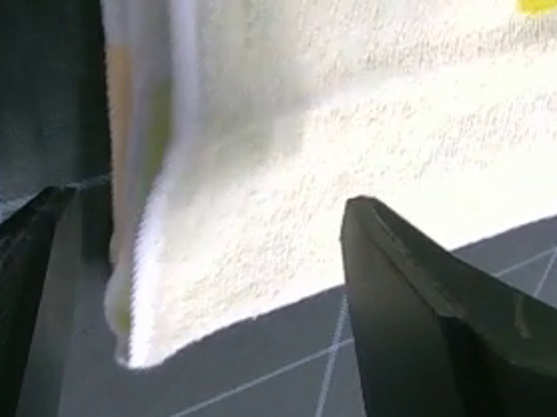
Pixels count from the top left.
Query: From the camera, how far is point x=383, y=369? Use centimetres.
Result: 12.0
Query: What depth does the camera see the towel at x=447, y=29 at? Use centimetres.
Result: 16.1
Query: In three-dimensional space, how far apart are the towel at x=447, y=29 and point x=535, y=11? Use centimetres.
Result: 2.8
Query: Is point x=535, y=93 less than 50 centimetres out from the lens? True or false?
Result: True
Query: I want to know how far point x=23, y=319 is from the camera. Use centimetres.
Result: 10.8
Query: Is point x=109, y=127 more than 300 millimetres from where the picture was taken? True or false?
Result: False
